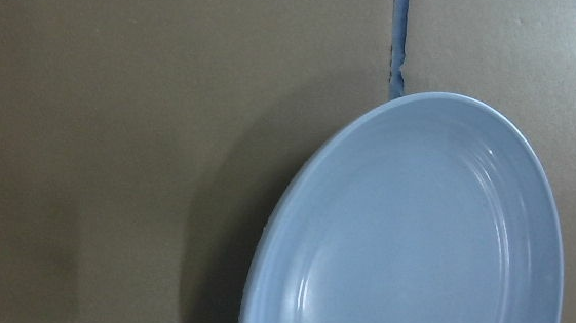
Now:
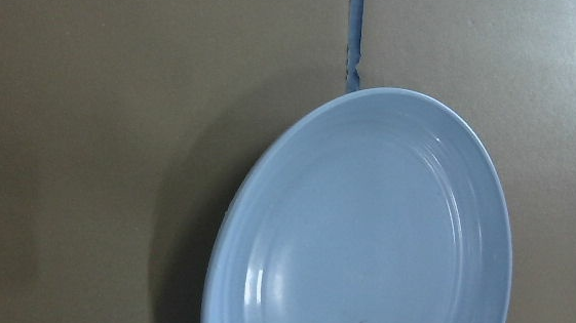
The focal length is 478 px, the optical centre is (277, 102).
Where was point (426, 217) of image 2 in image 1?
[471, 231]
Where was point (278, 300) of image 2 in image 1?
[317, 320]
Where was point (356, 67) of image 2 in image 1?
[400, 68]
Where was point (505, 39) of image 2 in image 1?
[554, 39]
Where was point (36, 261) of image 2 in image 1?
[61, 279]
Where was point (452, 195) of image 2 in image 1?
[499, 207]
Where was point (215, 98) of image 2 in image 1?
[252, 102]
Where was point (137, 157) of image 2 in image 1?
[169, 165]
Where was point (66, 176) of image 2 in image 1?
[93, 187]
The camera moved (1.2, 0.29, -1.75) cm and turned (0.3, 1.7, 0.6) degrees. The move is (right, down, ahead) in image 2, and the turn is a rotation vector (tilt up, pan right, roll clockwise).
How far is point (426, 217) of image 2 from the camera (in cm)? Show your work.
In image 1: (471, 231)
Lens distortion: small
Corrected for the turn = (471, 231) rotated by (-0.3, -1.7, -0.6) degrees = (456, 230)
Shift in x = 456 - 426 = 30 px
Pixels from centre = 456 - 277 = 179 px
Depth = (focal length * move right - pixels from centre * move ahead) / shift = (478 * 1.2 - 179 * (-1.75)) / 30 = (573.6 - (-313.25)) / 30 = 886.85 / 30 = 29.6 cm
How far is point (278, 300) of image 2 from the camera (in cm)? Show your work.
In image 1: (317, 320)
Lens distortion: small
Corrected for the turn = (317, 320) rotated by (-0.3, -1.7, -0.6) degrees = (305, 322)
Shift in x = 305 - 278 = 27 px
Pixels from centre = 305 - 277 = 28 px
Depth = (focal length * move right - pixels from centre * move ahead) / shift = (478 * 1.2 - 28 * (-1.75)) / 27 = (573.6 - (-49)) / 27 = 622.6 / 27 = 23.1 cm
